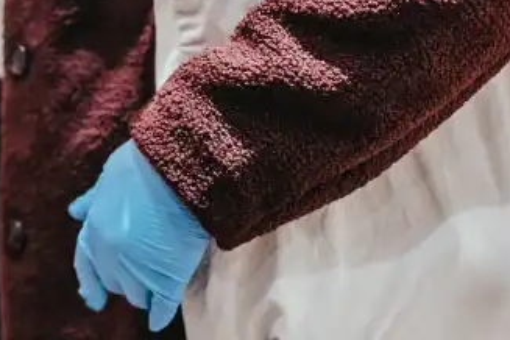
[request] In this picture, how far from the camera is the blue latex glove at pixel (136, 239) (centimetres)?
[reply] 105.7 cm.
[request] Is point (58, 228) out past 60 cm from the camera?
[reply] Yep.
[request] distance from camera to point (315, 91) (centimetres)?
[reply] 98.3 cm.
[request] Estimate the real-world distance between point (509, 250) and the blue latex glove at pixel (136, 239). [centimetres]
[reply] 25.9 cm.
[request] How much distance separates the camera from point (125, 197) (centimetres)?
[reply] 106.5 cm.
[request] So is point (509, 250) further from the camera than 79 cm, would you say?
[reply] Yep.
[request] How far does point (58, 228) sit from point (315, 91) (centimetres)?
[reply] 30.3 cm.
